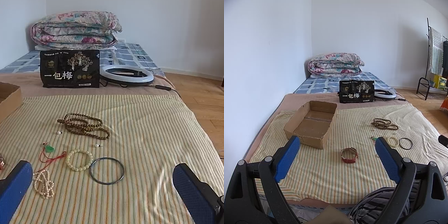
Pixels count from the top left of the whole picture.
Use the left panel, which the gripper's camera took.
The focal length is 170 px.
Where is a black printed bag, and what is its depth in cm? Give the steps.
Position in the image: (70, 72)
Edges: (69, 50), (70, 88)
Apparent size = √((70 − 69)² + (88 − 50)²) = 38 px
Real size ≈ 14.8 cm
Depth = focal length × real size ÷ apparent size = 170 × 14.8 ÷ 38 = 66.2 cm
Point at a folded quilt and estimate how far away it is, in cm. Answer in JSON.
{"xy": [75, 30], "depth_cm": 124.4}
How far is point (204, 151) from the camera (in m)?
0.37
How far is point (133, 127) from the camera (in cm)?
45.1
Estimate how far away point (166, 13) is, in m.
1.50
